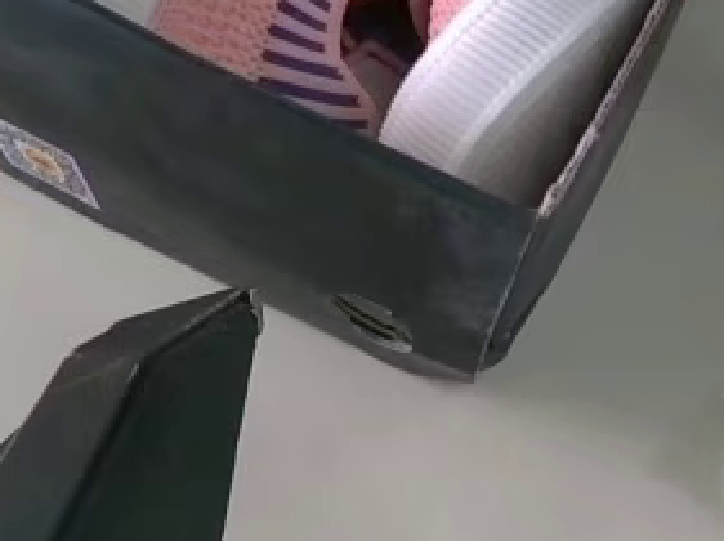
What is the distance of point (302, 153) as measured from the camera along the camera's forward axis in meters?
0.172

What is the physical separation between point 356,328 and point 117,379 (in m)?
0.134

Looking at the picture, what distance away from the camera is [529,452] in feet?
0.677

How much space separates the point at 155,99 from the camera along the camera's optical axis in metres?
0.181

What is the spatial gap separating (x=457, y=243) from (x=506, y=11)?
0.156ft

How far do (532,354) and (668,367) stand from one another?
0.030 m

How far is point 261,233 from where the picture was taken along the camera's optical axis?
0.652ft

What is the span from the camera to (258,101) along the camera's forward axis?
0.168 meters

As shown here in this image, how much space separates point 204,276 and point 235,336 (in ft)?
0.421

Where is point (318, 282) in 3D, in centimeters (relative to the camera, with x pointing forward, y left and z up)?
(20.3, 0.8, -0.2)

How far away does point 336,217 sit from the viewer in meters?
0.183

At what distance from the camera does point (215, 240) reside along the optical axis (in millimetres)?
211

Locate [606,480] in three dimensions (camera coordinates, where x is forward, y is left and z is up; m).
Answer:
(0.203, -0.050, -0.043)

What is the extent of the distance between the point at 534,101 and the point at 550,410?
0.217 feet

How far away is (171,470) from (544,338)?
147 millimetres

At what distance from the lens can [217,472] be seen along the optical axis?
0.305 ft

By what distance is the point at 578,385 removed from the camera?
21.2 centimetres

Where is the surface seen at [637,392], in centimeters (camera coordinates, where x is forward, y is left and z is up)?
(21.1, -5.9, -2.6)
